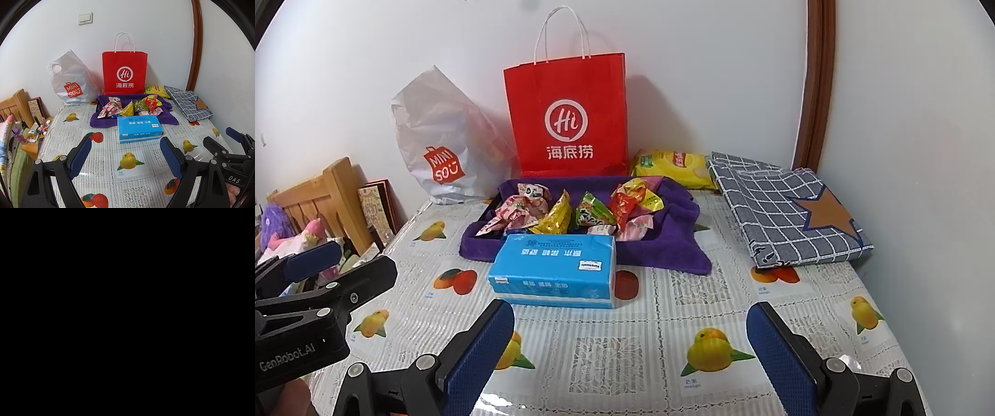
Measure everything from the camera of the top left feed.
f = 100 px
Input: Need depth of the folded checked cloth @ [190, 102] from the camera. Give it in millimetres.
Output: approx. 554mm
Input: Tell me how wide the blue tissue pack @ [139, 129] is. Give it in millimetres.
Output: approx. 94mm
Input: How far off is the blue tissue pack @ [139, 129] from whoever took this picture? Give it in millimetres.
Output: approx. 320mm
